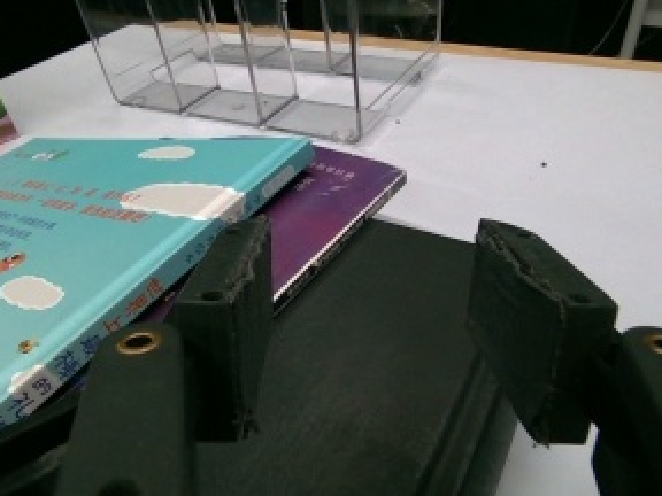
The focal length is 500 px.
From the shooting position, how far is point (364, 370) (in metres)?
0.149

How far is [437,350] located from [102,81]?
44.9 centimetres

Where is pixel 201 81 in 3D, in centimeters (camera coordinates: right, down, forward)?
(-10.5, -13.5, 40.3)

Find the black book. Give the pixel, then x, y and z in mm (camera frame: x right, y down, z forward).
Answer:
(364,423), at (9, 48, 137)

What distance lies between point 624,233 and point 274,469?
199 millimetres

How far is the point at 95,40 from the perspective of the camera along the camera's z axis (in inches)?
14.74

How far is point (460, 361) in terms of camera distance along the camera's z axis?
0.149 m

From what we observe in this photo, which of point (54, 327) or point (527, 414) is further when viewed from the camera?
point (54, 327)

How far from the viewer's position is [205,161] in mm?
230

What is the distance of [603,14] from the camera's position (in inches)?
61.68

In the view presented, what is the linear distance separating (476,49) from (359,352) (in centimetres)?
36.5

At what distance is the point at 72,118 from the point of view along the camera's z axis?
41.4 cm

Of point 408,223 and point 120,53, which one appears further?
point 120,53

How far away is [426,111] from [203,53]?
0.598 ft

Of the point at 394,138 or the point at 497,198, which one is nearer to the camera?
the point at 497,198

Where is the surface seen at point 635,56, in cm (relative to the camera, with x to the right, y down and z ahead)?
(99.0, -62.4, 160.1)

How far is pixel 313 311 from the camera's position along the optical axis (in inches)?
6.65

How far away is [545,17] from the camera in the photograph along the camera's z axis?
1513mm
